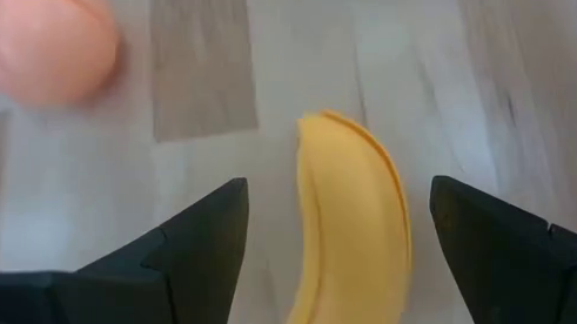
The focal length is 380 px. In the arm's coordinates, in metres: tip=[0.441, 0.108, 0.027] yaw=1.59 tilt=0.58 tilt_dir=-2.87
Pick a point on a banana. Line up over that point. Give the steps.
Banana: at (354, 282)
Where the gripper would land: (343, 191)
Gap right in the image ≈ 0.002 m
Gap up in the image ≈ -0.027 m
Image right, in the arm's axes = (cos(yaw), sin(yaw)) = (cos(1.59), sin(1.59)) = (-0.019, 1.000)
Image up, in the arm's axes = (-sin(yaw), cos(yaw)) = (-1.000, -0.019)
Move = gap right × image right + gap up × image up = 0.002 × (-0.019, 1.000) + (-0.027) × (-1.000, -0.019) = (0.027, 0.003) m
New position = tip + move = (0.441, 0.108) + (0.027, 0.003) = (0.468, 0.111) m
Distance to move = √(0.027² + 0.003²) = 0.027 m
Lined up before moving (within 0.02 m)? 0.027 ≥ 0.02, so no
